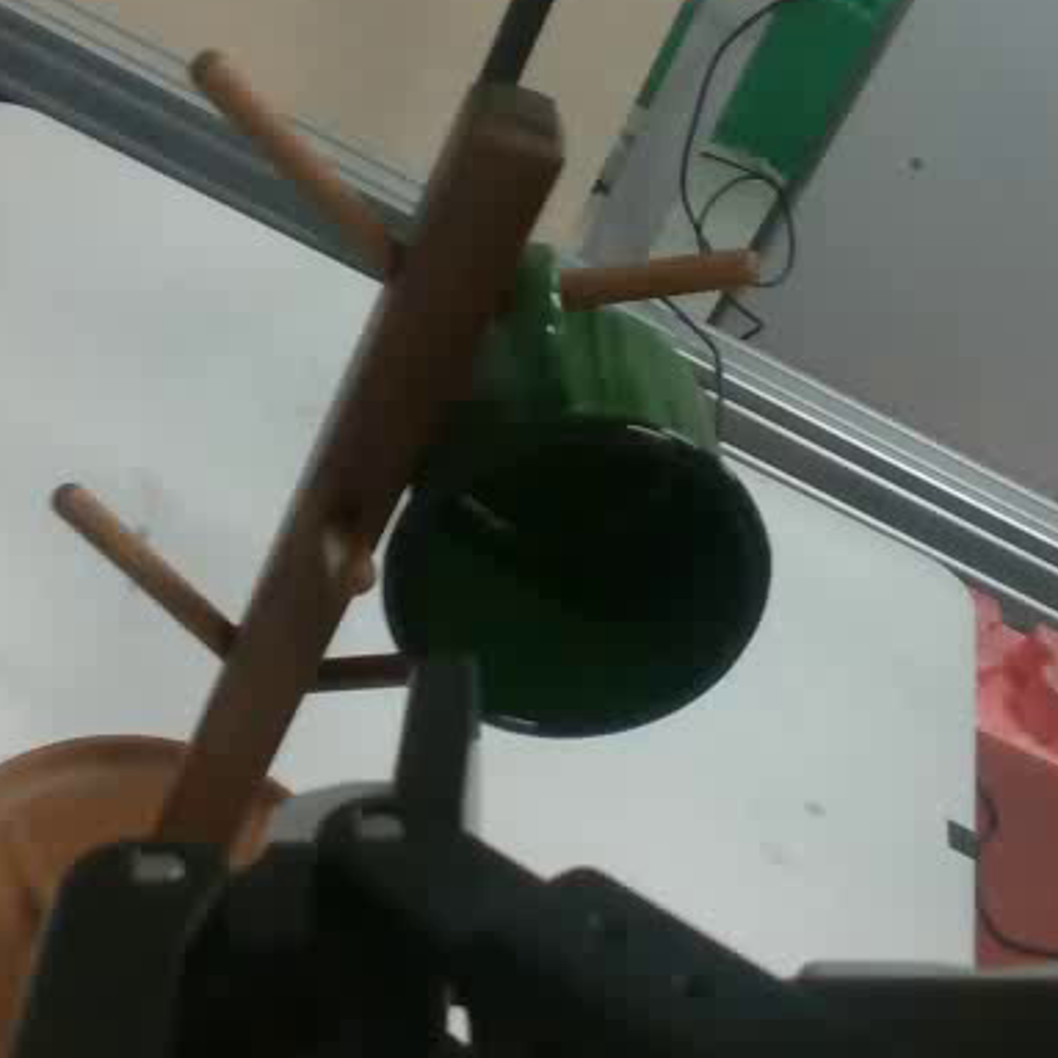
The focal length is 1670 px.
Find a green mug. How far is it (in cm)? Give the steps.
Pixel: (575, 545)
Edge pixels: (502, 725), (681, 357)
Span in pixels = √((681 - 502)² + (725 - 357)²) = 409 px
Real span ≈ 10.4 cm
Distance from the camera = focal length · real span / span in pixels = 1670 · 10.4 / 409 = 42.5 cm
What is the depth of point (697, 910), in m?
0.640
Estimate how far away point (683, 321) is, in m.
1.122
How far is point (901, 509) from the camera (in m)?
1.102
